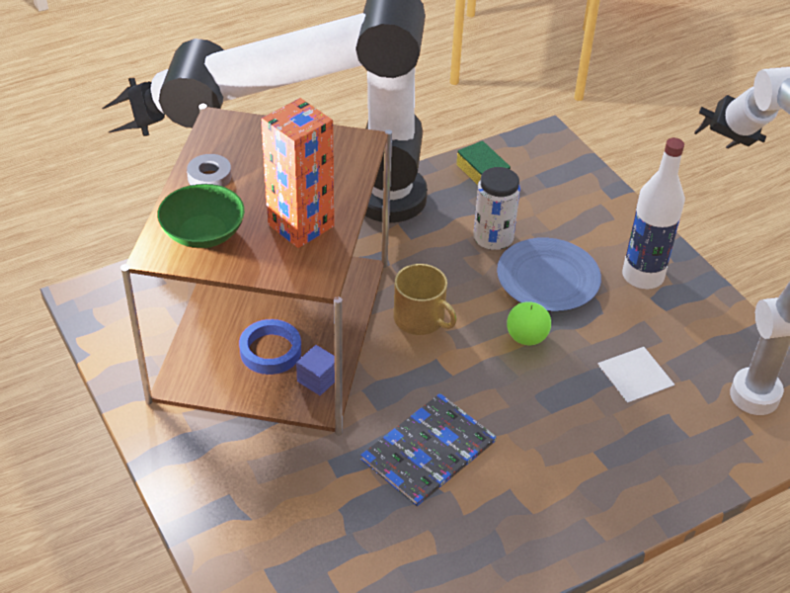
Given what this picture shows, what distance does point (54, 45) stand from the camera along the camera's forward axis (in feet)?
12.519

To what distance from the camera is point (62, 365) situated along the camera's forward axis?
2.906 meters

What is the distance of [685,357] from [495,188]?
439 millimetres

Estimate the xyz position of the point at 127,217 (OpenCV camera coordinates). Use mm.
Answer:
(-714, -210, 3273)

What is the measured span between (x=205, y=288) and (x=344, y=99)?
163.2 centimetres

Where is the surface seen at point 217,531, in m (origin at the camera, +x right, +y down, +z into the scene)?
(-0.263, 0.347, 1.814)

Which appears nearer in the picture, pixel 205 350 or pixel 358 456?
pixel 358 456

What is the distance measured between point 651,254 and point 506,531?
1.946 ft

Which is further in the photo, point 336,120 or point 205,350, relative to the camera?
point 336,120

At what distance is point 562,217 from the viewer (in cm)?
232.2

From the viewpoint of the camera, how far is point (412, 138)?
2.219 metres

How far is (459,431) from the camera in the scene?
1.943m

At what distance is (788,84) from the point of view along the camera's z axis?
1.793 m

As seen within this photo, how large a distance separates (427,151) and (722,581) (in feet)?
4.953

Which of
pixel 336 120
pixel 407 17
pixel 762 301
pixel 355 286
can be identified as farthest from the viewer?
pixel 336 120

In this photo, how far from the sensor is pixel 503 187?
2.157 m

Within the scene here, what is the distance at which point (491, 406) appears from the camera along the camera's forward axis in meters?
1.995
